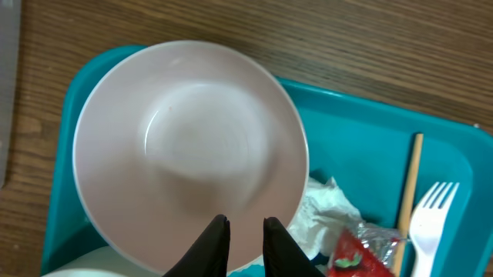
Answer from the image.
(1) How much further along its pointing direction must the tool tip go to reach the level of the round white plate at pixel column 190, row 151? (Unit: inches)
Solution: ~3.0 in.
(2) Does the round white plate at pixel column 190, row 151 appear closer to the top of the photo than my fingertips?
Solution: Yes.
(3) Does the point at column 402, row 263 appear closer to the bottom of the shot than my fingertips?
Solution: Yes.
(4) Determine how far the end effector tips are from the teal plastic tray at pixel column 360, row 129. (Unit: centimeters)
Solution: ~12.0 cm.
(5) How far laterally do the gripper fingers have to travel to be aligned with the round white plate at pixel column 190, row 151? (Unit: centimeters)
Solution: 3.7 cm left.
